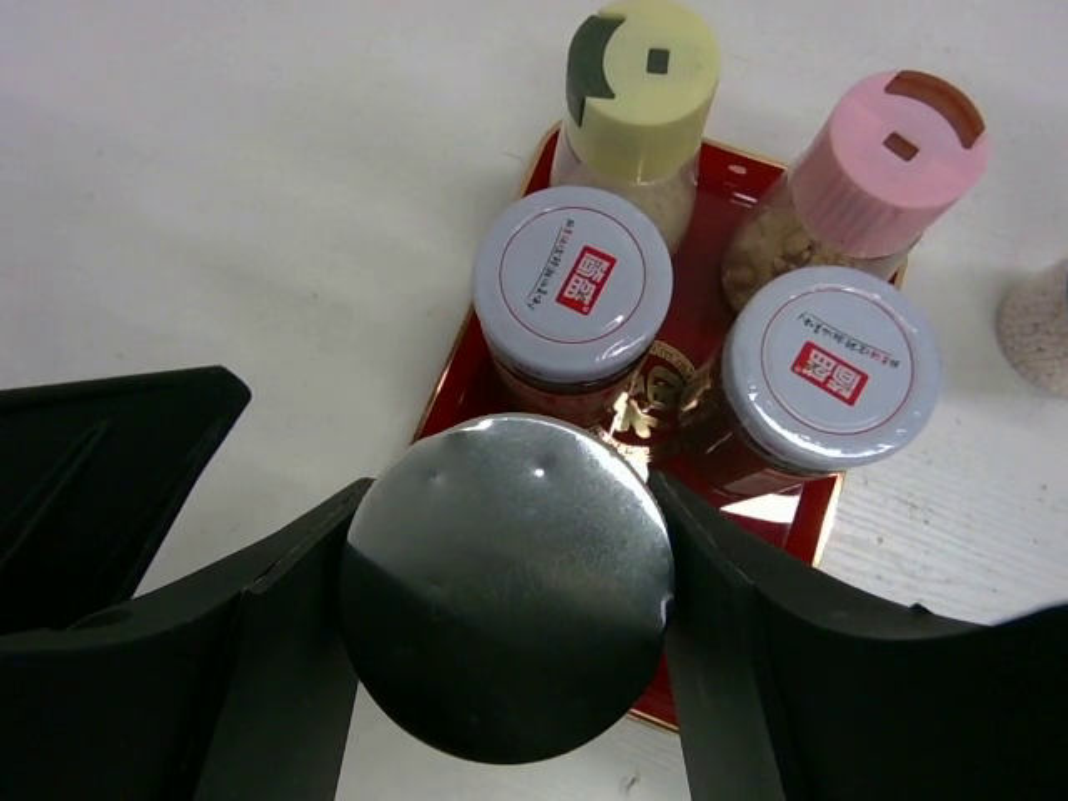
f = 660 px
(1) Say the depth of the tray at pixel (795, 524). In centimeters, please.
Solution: 26.8 cm
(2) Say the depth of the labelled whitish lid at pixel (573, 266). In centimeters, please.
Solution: 20.0 cm
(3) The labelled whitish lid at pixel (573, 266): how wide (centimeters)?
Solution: 5.9 cm
